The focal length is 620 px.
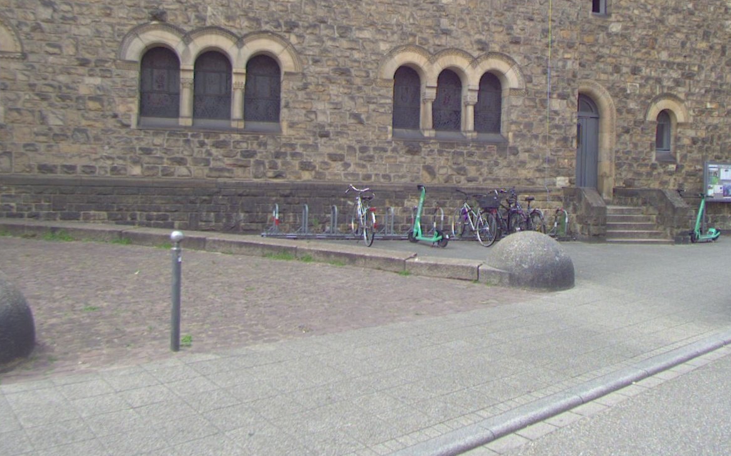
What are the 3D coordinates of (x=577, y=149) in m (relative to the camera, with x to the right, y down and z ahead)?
(5.62, -2.01, 16.28)

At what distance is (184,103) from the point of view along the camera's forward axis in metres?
12.6

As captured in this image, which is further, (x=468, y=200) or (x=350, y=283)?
(x=468, y=200)

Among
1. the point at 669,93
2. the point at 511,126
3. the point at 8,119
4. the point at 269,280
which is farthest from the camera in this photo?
the point at 669,93

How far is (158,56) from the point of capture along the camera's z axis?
41.7 ft

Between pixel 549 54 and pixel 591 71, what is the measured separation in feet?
6.79

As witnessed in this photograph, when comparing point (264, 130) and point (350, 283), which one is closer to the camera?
point (350, 283)

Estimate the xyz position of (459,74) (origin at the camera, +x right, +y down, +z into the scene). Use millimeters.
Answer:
(2211, -3461, 14363)

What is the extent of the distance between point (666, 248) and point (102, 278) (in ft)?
36.0

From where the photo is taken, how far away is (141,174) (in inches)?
489

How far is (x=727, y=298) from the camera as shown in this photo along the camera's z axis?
8041 mm

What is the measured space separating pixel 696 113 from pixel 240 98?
12414 millimetres

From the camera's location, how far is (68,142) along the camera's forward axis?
1203 cm

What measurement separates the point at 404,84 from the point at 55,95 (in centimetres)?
718

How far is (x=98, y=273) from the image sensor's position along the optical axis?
7435mm

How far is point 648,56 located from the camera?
16.3 m

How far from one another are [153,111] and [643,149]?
12425 millimetres

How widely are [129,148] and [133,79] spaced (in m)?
1.32

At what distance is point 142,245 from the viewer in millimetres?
9757

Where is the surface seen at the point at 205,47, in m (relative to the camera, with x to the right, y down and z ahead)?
(-3.32, -3.59, 12.78)

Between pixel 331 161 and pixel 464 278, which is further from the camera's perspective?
pixel 331 161

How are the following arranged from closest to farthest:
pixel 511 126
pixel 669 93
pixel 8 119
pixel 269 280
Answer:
pixel 269 280 → pixel 8 119 → pixel 511 126 → pixel 669 93

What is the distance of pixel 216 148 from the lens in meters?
12.7
